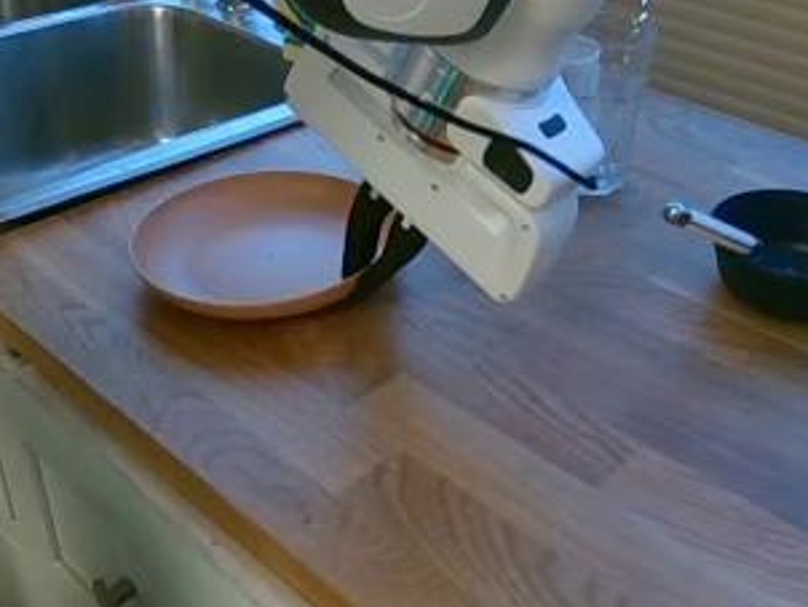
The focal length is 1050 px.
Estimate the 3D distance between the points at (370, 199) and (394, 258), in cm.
4.0
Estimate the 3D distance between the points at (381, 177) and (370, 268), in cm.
7.2
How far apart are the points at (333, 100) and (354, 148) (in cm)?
3.1
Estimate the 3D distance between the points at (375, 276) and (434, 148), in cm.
12.5
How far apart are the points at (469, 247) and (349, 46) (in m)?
0.135
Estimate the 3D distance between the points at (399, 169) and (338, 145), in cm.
4.8
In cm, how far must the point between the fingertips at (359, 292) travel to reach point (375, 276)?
3.6
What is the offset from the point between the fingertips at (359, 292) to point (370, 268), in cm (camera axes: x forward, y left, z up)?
-3.2, -0.8, 1.6
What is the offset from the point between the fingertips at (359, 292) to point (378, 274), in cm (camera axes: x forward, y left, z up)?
-3.5, -1.4, 1.3
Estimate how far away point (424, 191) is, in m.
0.612
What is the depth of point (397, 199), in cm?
62.8
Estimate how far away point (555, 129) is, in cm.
55.8
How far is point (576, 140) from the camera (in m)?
0.566
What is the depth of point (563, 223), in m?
0.572
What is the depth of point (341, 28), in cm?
47.6
